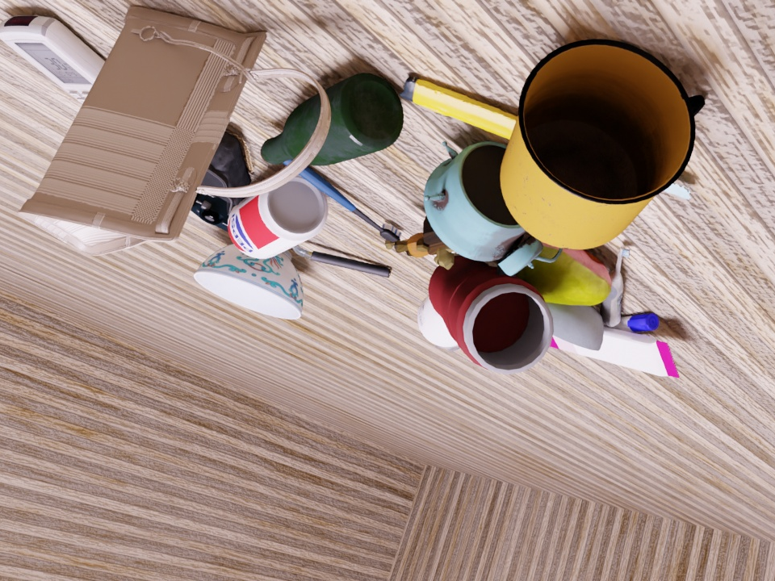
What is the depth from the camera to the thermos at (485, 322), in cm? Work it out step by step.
Opposite edges: (428, 289), (550, 345)
Real span across the view: about 12.9 cm
Span in the image = sqrt((550 - 428)^2 + (345 - 289)^2) = 134 px
Focal length: about 740 px
Distance from the camera = focal length * real span / span in the image = 740 * 12.9 / 134 = 71.2 cm
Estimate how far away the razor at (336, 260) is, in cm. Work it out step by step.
Opposite edges: (292, 250), (390, 273)
Real span across the view: about 12.5 cm
Span in the image = sqrt((390 - 292)^2 + (273 - 250)^2) = 101 px
Distance from the camera = focal length * real span / span in the image = 740 * 12.5 / 101 = 91.6 cm
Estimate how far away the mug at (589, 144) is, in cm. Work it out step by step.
Opposite edges: (596, 39), (596, 247)
Real span across the view: about 12.9 cm
Span in the image = 247 - 39 = 208 px
Distance from the camera = focal length * real span / span in the image = 740 * 12.9 / 208 = 45.9 cm
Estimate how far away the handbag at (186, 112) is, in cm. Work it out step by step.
Opposite edges: (223, 27), (99, 255)
Real span across the view: about 17.7 cm
Span in the image = sqrt((223 - 99)^2 + (255 - 27)^2) = 260 px
Distance from the camera = focal length * real span / span in the image = 740 * 17.7 / 260 = 50.4 cm
